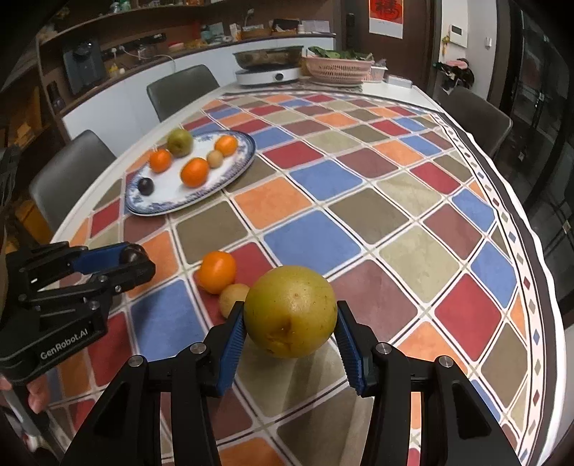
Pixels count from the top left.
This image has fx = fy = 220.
[request] Give me the width of the big yellow pear @ (x=290, y=309), please. Use a full sentence.
[reply] The big yellow pear @ (x=290, y=309) is roughly 4.3 cm across.
[request] What's the camera depth reading for the small pale yellow fruit @ (x=236, y=291)? Use a full sentence.
[reply] The camera sees the small pale yellow fruit @ (x=236, y=291) at a depth of 15.0 cm.
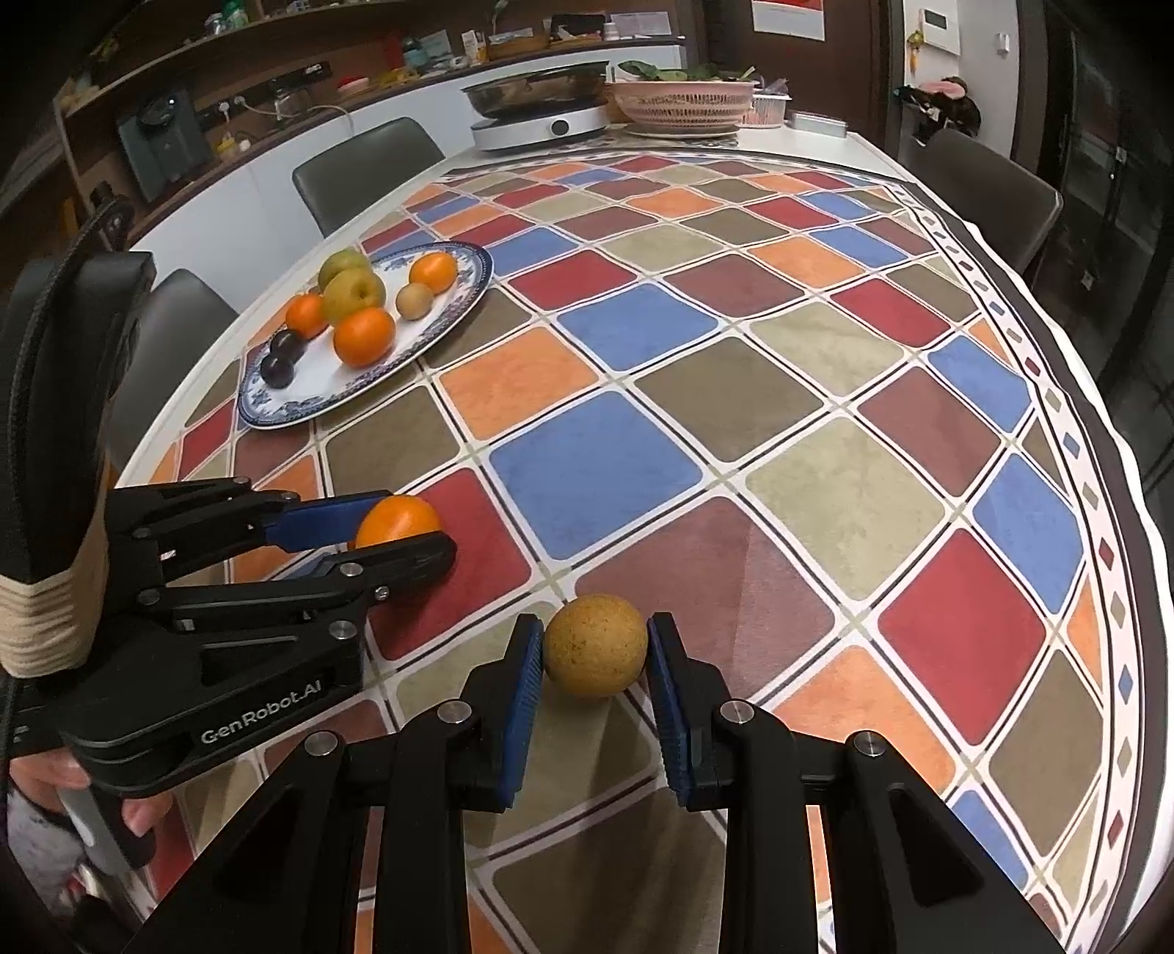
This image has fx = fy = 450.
[request] Give me the width of the brown speckled round fruit @ (x=596, y=641), please. Use a full sentence.
[reply] The brown speckled round fruit @ (x=596, y=641) is roughly 2.4 cm across.
[request] What's the camera depth reading for the smooth glossy orange @ (x=401, y=514)? Use a full sentence.
[reply] The camera sees the smooth glossy orange @ (x=401, y=514) at a depth of 15.4 cm.
